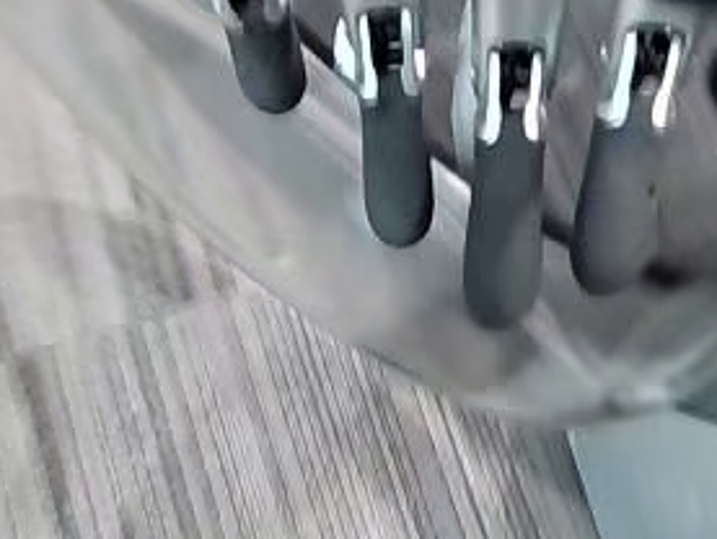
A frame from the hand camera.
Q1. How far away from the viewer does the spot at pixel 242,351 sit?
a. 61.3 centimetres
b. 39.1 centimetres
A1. a.

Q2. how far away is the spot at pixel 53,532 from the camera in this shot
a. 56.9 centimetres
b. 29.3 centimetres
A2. a.

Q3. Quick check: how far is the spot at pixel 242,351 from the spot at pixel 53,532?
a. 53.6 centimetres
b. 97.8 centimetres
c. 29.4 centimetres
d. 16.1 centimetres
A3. d.

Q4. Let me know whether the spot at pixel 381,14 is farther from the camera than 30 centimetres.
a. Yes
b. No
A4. b.

